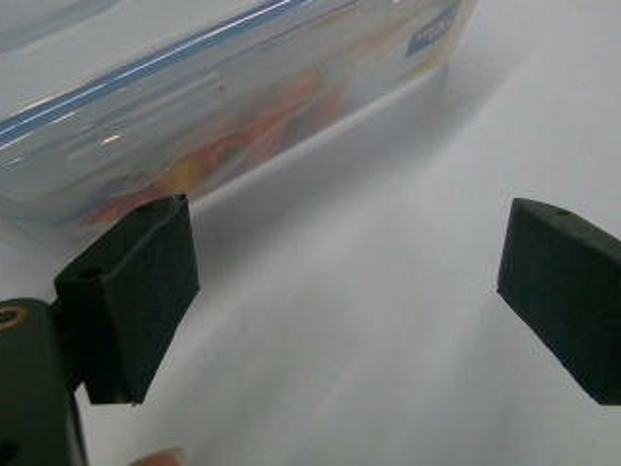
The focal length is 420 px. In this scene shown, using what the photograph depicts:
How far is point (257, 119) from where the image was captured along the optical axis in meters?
0.13

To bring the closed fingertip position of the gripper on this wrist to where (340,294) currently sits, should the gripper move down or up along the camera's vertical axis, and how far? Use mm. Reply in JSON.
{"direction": "down", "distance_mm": 25}

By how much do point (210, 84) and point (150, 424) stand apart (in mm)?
95

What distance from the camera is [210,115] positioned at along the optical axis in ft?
0.39

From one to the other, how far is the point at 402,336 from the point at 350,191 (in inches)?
2.17

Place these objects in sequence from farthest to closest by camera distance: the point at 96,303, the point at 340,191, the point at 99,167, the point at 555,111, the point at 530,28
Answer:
the point at 530,28 → the point at 555,111 → the point at 340,191 → the point at 99,167 → the point at 96,303

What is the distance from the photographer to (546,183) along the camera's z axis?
0.16 metres

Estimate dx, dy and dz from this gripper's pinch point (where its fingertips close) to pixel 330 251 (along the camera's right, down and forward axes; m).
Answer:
(0.000, 0.011, 0.037)

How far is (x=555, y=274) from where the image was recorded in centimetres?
8.7

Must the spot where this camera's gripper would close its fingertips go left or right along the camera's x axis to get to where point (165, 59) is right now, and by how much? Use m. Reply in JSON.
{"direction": "left", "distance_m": 0.040}

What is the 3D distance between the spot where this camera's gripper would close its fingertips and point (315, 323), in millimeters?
43

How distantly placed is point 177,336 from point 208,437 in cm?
3.1

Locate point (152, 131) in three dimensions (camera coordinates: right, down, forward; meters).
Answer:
(-0.040, -0.026, 0.108)

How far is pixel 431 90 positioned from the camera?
0.18m

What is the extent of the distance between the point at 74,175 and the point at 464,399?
0.408ft

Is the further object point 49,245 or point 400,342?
point 400,342

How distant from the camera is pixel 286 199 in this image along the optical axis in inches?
6.00

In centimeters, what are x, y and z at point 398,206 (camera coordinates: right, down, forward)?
(3.2, -1.0, 15.3)

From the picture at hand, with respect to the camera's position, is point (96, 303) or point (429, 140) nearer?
point (96, 303)

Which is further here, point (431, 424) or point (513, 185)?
point (513, 185)

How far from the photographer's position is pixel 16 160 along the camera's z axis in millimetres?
90

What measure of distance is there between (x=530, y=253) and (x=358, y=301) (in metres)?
0.06

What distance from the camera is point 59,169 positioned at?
0.325ft

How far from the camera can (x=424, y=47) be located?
0.531 ft

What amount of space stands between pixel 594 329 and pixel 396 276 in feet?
0.23

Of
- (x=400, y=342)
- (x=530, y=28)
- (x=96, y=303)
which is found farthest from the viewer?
(x=530, y=28)

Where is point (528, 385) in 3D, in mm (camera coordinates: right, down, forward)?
(68, 47, 128)
